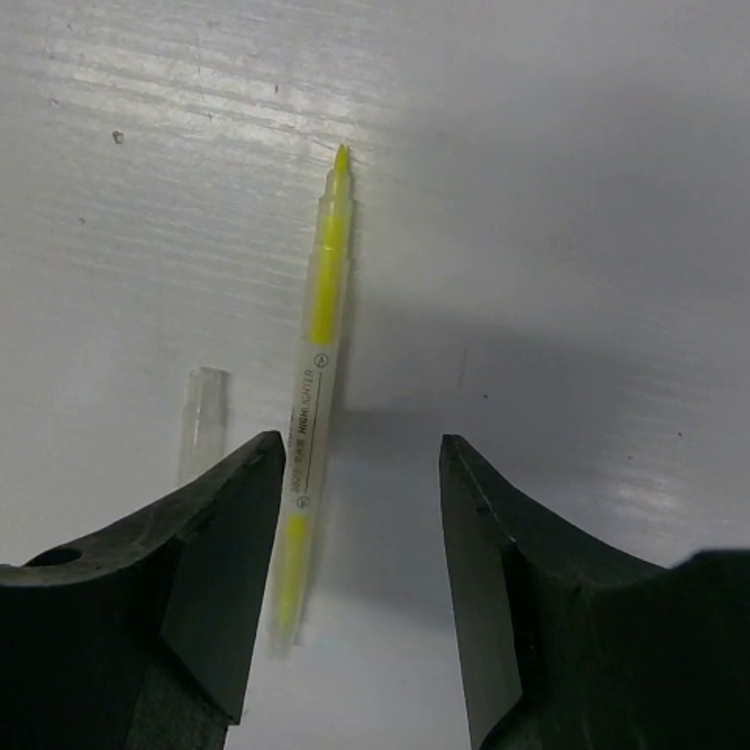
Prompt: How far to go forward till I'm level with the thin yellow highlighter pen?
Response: The forward offset of the thin yellow highlighter pen from the gripper's fingertips along the tool axis is 0.8 in.

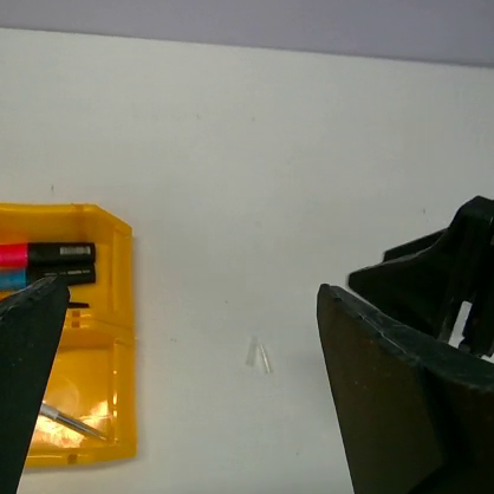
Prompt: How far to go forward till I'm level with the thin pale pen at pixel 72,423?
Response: The forward offset of the thin pale pen at pixel 72,423 from the gripper's fingertips along the tool axis is 2.6 in.

